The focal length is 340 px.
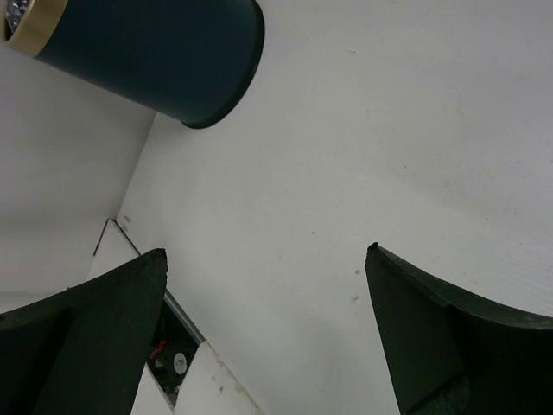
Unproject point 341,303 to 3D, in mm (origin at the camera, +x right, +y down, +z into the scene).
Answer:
(66, 97, 352)

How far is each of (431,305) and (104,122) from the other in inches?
27.62

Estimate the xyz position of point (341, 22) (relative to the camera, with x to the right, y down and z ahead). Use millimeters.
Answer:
(77, -228, 411)

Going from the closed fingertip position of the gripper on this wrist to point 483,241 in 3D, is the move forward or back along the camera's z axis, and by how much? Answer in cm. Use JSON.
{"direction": "forward", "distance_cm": 12.9}

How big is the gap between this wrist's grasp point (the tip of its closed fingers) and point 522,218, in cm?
22.7

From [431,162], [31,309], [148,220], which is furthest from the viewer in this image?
[148,220]

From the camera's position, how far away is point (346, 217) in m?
0.364

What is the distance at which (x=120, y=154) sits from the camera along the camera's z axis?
69.1 cm

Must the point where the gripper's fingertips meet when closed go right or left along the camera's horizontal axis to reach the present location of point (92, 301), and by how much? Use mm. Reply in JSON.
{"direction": "left", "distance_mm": 44}

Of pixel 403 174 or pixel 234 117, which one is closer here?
pixel 403 174

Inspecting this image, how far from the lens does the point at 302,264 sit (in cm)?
39.2

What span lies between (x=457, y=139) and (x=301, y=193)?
0.176 meters

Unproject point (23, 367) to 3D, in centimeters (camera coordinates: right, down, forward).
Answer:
(-4.9, 3.1, 6.6)

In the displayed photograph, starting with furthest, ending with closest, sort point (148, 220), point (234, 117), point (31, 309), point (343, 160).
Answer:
point (148, 220)
point (234, 117)
point (343, 160)
point (31, 309)

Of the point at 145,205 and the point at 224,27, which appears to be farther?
the point at 145,205

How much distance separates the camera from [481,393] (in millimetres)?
66

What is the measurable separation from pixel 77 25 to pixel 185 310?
39.1 cm

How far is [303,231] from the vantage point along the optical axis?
0.398 m

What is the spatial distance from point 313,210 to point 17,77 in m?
0.529

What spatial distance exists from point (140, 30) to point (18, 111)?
326 millimetres

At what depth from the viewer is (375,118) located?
14.18 inches

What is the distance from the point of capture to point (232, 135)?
512 millimetres

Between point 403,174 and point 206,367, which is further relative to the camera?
point 206,367

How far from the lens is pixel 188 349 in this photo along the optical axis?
494mm

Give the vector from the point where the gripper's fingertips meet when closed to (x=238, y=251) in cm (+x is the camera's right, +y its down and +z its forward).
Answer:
(-4.8, 3.6, 31.4)

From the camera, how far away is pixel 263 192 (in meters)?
0.451

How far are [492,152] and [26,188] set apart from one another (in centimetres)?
71.7
